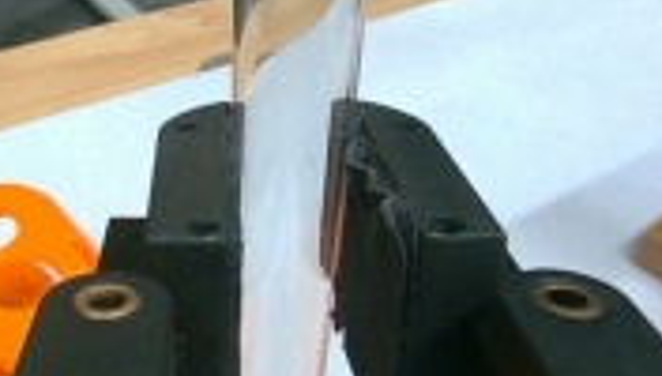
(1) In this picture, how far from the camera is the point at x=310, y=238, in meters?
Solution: Approximately 0.08 m.
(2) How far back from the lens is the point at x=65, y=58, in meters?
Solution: The point at x=65, y=58 sits about 0.40 m away.
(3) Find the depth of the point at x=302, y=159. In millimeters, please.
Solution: Close to 78 mm.
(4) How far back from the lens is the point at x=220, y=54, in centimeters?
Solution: 42 cm from the camera.
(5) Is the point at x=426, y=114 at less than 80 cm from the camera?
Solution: yes
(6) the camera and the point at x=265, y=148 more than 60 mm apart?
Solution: yes
